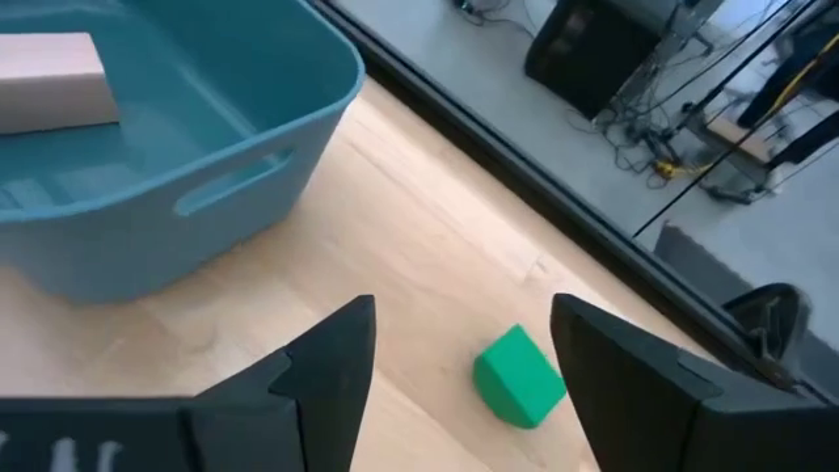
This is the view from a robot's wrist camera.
Depth check: which is nearer the camera, the teal bin or the green block?
teal bin

Give me the direct distance from the teal bin at (133, 196) to the green block at (519, 386). Measure in cm. A rough figure will do. Number only.
16

Let's figure out how wide the green block is. Measure in cm. A rough figure will do. Number only.
3

